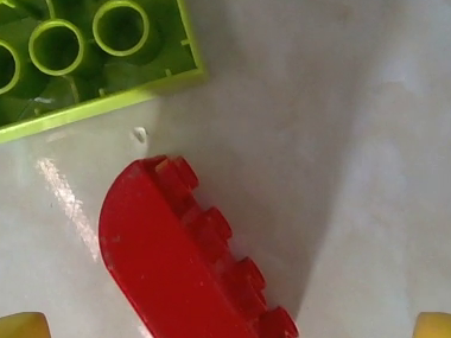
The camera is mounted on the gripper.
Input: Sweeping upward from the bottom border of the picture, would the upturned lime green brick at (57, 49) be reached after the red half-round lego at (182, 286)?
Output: yes
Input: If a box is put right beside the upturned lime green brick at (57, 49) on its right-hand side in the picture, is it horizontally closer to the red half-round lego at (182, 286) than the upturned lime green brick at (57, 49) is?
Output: yes
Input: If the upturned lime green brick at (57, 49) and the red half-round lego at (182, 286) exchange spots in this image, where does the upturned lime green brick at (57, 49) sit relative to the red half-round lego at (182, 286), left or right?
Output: right
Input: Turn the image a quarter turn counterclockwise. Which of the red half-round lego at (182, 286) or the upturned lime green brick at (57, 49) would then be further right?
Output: the red half-round lego
